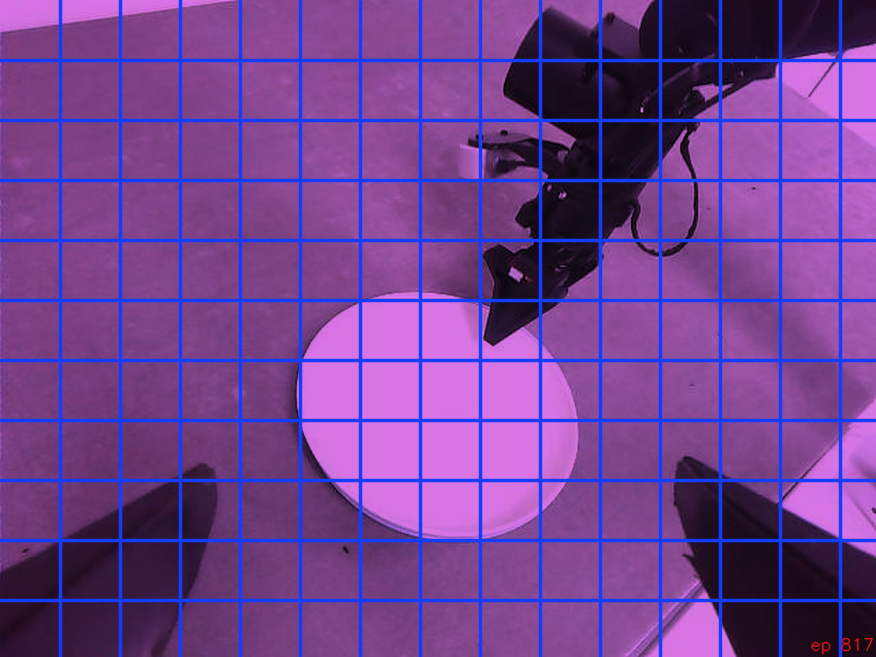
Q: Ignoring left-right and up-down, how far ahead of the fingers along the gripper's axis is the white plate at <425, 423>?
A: 29.4 cm
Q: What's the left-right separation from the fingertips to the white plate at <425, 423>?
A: left: 1.7 cm
